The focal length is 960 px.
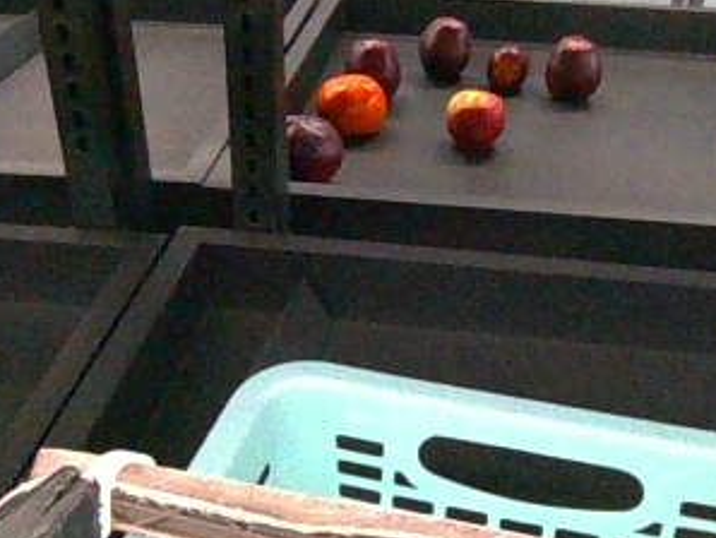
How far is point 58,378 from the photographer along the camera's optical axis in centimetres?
68.9

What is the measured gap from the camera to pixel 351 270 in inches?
32.93

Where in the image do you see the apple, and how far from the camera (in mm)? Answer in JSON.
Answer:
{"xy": [476, 121], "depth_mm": 1174}

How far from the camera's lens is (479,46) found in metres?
1.560

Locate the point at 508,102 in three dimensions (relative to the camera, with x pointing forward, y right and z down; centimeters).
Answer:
(136.3, 21.4, -23.7)

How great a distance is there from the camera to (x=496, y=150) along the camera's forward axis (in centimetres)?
121.0

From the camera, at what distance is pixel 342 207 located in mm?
932

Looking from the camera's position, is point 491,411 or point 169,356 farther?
point 169,356

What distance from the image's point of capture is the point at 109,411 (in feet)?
2.183

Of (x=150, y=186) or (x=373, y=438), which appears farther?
(x=150, y=186)

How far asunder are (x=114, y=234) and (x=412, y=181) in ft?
1.232

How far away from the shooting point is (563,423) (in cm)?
43.4

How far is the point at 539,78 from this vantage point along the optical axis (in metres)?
1.462

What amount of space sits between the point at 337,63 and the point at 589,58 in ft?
1.210

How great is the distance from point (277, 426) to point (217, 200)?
19.44 inches

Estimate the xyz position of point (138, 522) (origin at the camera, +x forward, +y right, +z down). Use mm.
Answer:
(256, -58, 67)

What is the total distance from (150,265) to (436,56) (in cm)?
70.1

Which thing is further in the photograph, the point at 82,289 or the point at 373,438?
the point at 82,289
